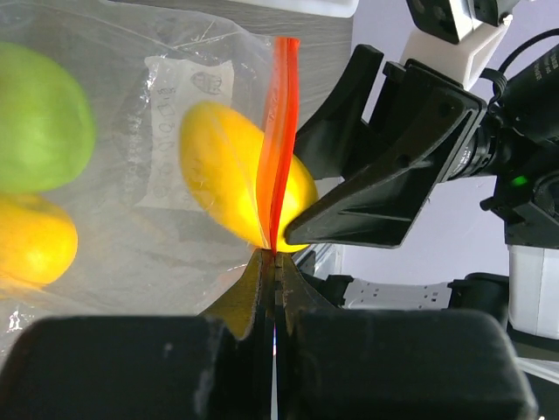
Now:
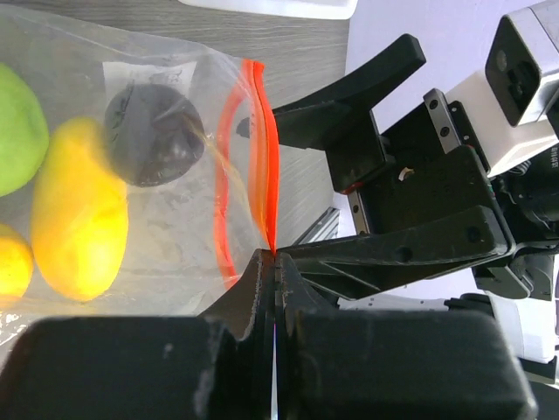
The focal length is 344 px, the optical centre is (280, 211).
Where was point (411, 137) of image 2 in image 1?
moved
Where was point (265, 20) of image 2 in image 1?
[268, 17]
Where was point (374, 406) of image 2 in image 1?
on the gripper
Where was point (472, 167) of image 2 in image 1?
moved
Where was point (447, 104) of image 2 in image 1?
moved
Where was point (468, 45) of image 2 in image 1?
hidden
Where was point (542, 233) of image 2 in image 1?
moved
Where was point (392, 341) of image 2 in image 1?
on the gripper
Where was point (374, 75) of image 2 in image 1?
moved
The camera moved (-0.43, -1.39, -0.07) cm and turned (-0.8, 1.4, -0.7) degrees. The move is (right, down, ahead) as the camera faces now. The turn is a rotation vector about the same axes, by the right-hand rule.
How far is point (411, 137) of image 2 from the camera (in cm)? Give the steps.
Same point in image 1: it moved, so can't triangulate
Depth by eye ≈ 22.6 cm
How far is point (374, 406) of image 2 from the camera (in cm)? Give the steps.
Same point in image 1: it moves with the camera, so can't triangulate
Depth by eye ≈ 2.9 cm
